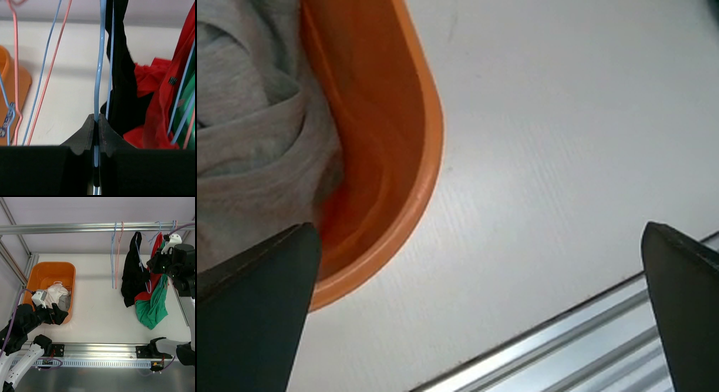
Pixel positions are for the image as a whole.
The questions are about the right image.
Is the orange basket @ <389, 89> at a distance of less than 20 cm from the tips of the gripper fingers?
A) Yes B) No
A
